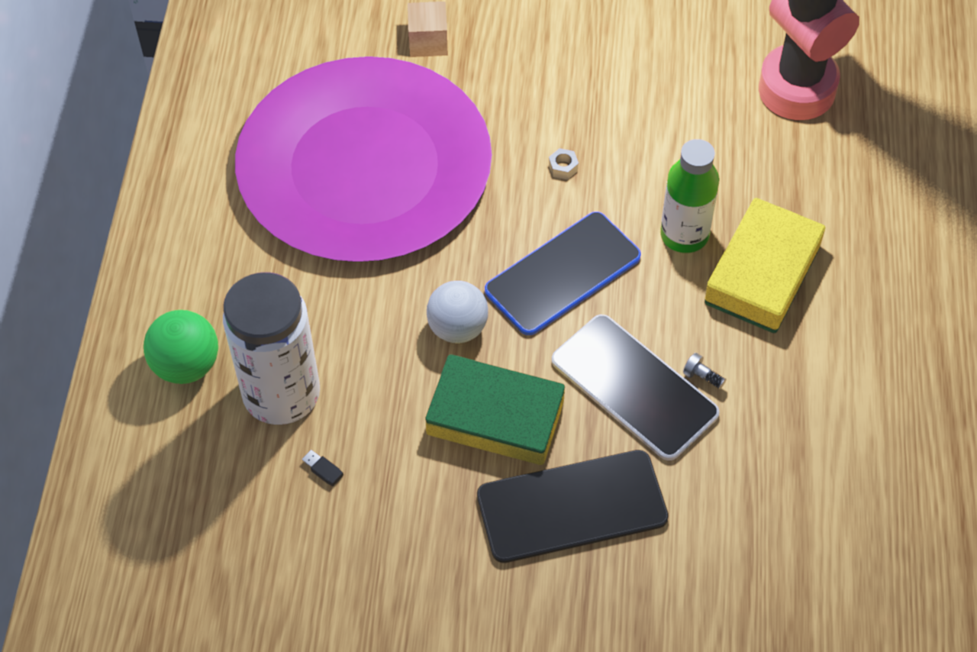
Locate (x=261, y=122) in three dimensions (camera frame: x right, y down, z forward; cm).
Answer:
(-22.5, -20.2, 168.5)

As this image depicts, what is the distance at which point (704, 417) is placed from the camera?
1516 mm

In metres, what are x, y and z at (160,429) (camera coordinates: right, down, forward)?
(-0.293, 0.093, 1.522)

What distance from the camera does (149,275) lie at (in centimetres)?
160.8

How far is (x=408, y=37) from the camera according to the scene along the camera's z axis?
5.786 ft

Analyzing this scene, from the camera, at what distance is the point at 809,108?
1685 mm

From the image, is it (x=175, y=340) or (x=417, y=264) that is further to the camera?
(x=417, y=264)

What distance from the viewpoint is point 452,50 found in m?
1.75

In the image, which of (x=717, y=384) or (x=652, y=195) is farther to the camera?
(x=652, y=195)

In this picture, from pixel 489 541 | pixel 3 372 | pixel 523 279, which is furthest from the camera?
pixel 3 372

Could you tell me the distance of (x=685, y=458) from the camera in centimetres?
150.4

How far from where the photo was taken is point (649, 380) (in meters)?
1.54

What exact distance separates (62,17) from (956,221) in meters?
1.02

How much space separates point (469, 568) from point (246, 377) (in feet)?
0.83

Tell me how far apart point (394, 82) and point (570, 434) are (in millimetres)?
430

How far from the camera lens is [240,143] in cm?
166.8

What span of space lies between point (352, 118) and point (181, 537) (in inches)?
18.63

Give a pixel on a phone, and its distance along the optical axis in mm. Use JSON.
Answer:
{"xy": [635, 387], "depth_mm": 1533}

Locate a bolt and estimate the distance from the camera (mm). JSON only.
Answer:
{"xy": [702, 371], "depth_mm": 1532}
